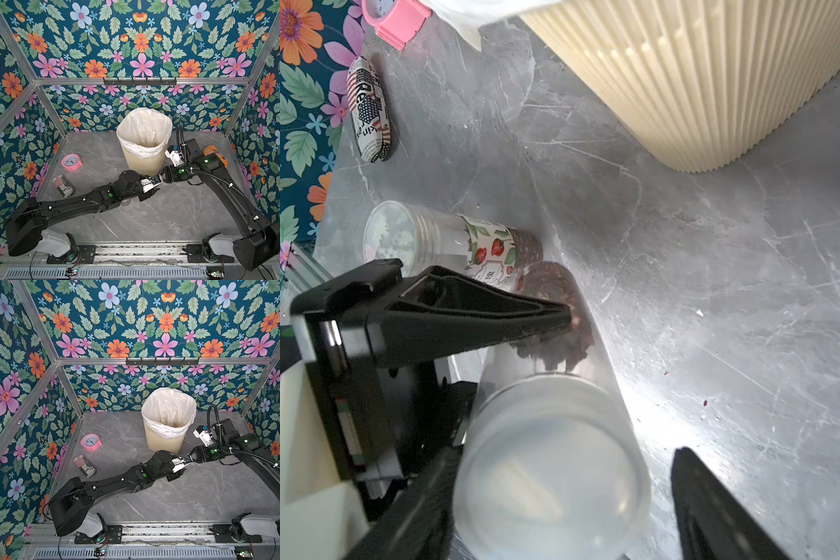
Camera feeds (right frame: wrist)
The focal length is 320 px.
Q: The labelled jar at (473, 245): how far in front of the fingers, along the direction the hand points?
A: 19.3 cm.
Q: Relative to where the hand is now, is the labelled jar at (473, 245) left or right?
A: Left.
